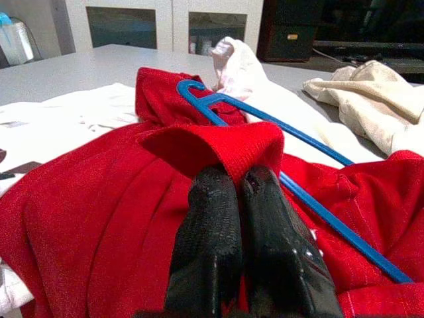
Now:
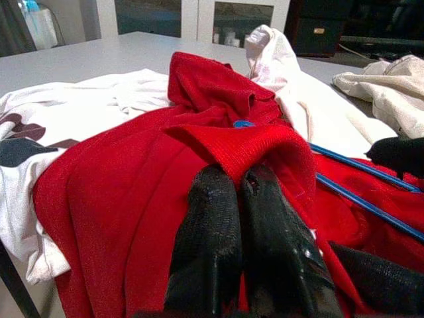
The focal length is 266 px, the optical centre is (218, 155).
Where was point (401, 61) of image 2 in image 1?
[365, 67]
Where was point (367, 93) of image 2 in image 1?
[334, 99]
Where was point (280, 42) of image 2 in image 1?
[245, 52]
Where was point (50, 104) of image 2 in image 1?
[13, 125]
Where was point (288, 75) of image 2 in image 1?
[254, 85]
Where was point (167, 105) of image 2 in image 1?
[136, 121]
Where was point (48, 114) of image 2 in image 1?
[9, 137]
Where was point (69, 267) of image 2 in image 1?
[32, 297]
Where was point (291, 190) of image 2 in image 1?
hidden
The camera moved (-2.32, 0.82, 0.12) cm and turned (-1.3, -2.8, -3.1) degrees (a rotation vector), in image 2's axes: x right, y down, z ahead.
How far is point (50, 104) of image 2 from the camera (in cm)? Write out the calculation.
Same point in image 1: (13, 125)
Lens distortion: too large to triangulate
Depth ≈ 38.2 cm
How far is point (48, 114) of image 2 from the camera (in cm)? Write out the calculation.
Same point in image 1: (9, 137)
Lens distortion: too large to triangulate
Depth ≈ 35.1 cm
